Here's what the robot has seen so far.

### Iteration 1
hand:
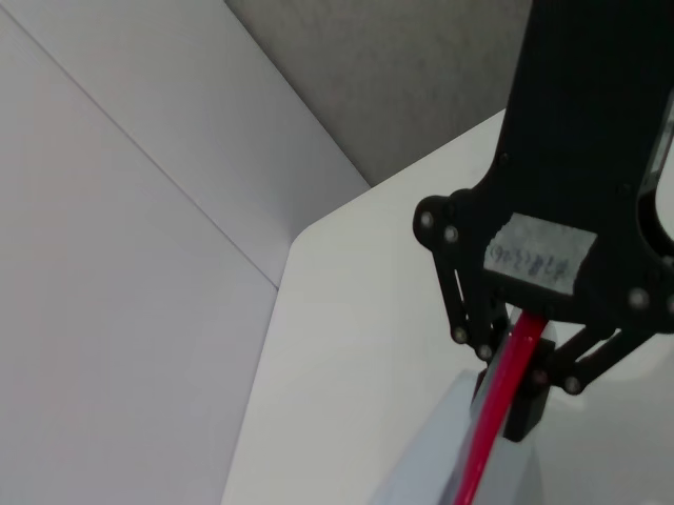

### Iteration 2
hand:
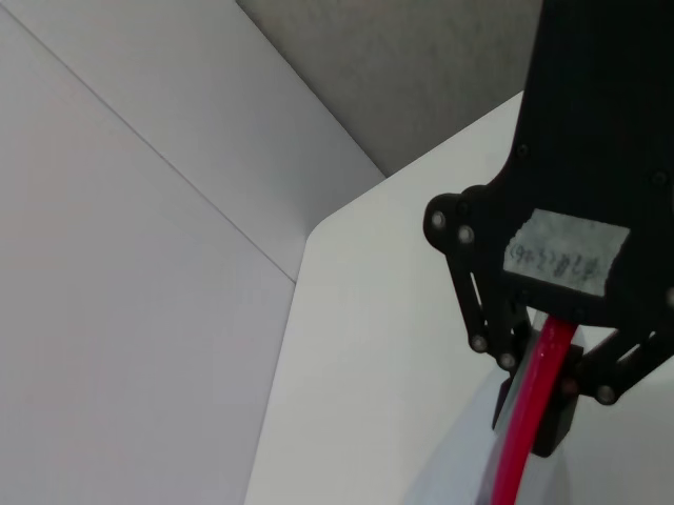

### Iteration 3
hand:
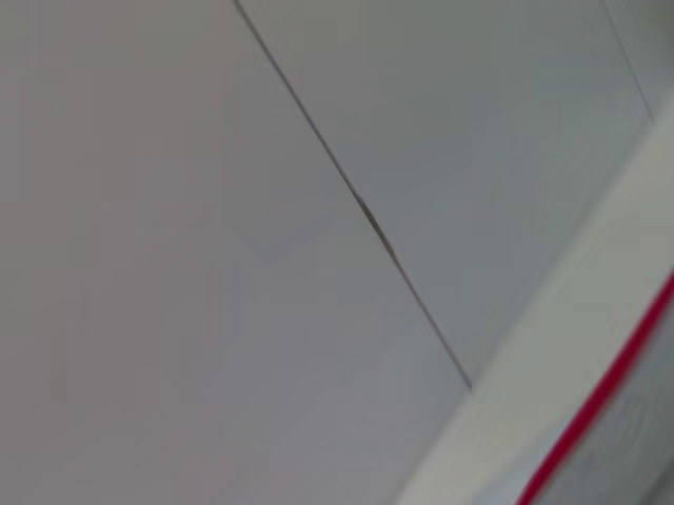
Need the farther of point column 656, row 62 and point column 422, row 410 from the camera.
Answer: point column 656, row 62
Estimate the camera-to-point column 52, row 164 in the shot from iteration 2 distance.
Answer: 42.7 centimetres
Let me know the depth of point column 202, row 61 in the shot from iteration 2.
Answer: 61.4 centimetres
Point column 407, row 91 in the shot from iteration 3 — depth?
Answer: 44.7 centimetres
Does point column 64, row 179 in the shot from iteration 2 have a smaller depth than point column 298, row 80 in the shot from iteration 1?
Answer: yes
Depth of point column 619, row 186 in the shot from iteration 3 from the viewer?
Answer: 59.1 centimetres
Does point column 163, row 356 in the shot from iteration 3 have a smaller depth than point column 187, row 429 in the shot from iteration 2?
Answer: yes
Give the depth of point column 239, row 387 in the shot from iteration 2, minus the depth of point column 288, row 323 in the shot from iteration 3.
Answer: 9.9 centimetres
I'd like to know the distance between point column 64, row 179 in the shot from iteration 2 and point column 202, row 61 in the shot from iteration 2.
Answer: 23.4 centimetres
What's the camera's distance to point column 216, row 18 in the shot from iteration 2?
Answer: 66.5 centimetres
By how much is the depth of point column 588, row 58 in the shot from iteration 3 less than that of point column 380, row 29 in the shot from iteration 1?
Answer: 19.0 centimetres
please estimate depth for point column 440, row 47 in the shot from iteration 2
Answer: 75.0 centimetres
